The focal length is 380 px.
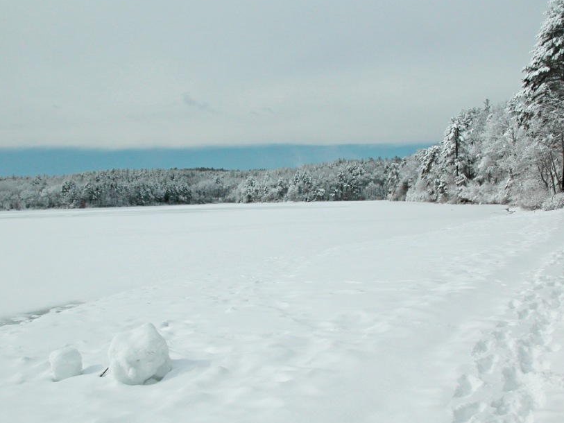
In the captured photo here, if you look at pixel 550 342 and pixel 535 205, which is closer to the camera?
pixel 550 342

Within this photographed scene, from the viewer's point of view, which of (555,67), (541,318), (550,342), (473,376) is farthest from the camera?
(555,67)

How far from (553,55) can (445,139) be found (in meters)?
30.8

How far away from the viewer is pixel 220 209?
5922 centimetres

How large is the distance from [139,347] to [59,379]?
123cm

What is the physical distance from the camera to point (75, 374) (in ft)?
14.5

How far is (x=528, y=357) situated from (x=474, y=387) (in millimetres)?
1004

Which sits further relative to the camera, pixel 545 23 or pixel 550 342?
pixel 545 23

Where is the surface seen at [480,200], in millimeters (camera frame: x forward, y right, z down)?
(48708, 25491, -1345)

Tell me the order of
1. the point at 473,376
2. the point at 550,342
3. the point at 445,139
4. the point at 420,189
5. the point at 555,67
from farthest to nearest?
the point at 420,189
the point at 445,139
the point at 555,67
the point at 550,342
the point at 473,376

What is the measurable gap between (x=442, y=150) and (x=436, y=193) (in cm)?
739

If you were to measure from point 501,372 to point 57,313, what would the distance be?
796cm

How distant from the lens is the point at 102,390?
12.7 ft

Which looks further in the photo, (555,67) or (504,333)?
(555,67)

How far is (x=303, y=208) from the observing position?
54.9 meters

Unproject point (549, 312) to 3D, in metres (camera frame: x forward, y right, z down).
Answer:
(5.23, 3.72, 1.41)

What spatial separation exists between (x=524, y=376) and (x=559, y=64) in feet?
90.9

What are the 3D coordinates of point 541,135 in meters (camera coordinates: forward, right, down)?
(24.53, 16.72, -4.87)

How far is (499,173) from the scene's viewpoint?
46.1 m

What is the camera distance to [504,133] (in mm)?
41520

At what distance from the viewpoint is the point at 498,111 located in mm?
48658

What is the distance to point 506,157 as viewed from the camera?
3750 cm

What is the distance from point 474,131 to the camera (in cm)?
5478
